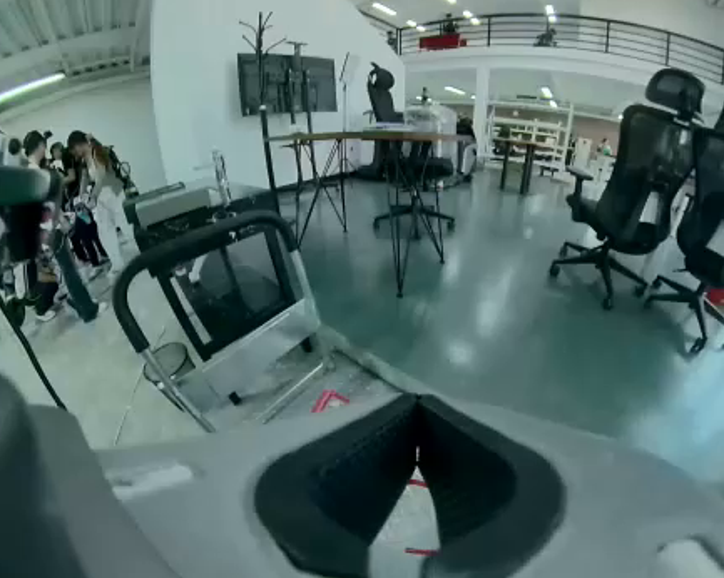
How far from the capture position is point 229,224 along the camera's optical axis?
65.0 cm

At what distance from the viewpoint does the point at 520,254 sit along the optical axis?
4.865ft

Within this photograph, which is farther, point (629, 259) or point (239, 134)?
point (239, 134)

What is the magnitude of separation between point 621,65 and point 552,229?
4655 mm

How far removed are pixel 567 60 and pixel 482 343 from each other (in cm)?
598.8

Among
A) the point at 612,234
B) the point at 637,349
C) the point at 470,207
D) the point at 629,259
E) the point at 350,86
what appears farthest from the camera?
the point at 350,86

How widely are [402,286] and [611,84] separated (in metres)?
6.212

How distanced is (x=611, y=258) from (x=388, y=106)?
6.204ft

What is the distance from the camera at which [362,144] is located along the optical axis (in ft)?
11.884

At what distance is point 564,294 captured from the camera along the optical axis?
109.4 cm

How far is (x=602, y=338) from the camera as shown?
814 mm

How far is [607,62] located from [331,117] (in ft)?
17.418

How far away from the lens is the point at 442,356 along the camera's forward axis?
91.8 centimetres

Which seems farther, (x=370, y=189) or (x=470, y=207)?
(x=370, y=189)

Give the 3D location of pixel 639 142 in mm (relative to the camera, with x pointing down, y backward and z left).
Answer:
(-610, -546, -1133)

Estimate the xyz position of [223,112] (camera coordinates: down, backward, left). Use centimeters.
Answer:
(-179.9, -224.7, 156.6)

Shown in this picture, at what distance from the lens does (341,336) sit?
1073mm

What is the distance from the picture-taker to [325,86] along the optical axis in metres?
2.632

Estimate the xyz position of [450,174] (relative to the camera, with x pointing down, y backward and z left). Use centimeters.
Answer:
(-82.4, -160.7, -61.2)

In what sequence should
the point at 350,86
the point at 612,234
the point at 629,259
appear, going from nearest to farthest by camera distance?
the point at 612,234
the point at 629,259
the point at 350,86

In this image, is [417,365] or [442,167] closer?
[417,365]

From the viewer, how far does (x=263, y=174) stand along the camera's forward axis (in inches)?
112.59

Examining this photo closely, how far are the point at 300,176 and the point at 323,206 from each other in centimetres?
63.9
